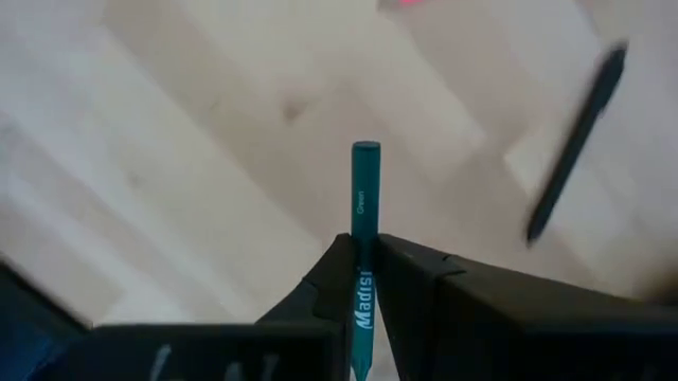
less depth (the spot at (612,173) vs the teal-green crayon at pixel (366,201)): The teal-green crayon at pixel (366,201)
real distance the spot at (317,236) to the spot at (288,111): 0.094 m
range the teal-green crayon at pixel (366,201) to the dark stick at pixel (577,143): 0.212 m
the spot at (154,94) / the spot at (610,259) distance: 0.358 m
